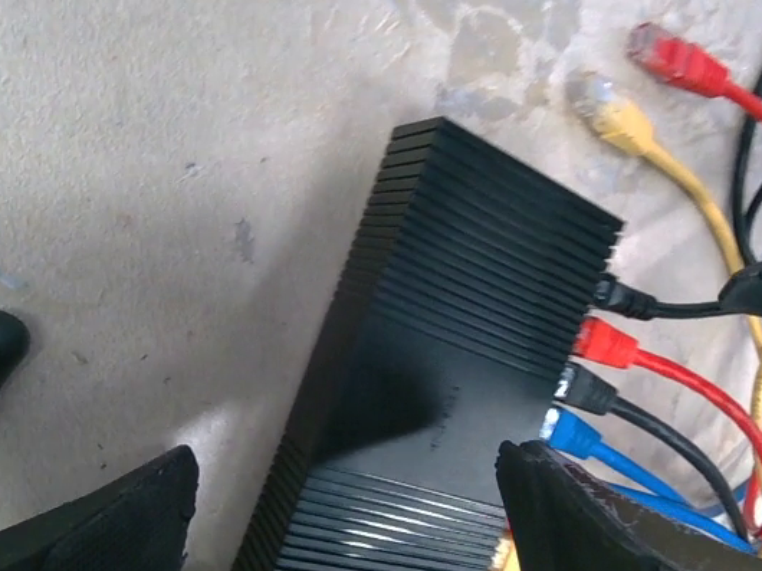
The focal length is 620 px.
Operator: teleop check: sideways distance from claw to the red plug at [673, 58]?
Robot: Right by 10.8 centimetres.
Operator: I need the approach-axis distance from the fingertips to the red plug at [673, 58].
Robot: Roughly 14.2 centimetres.
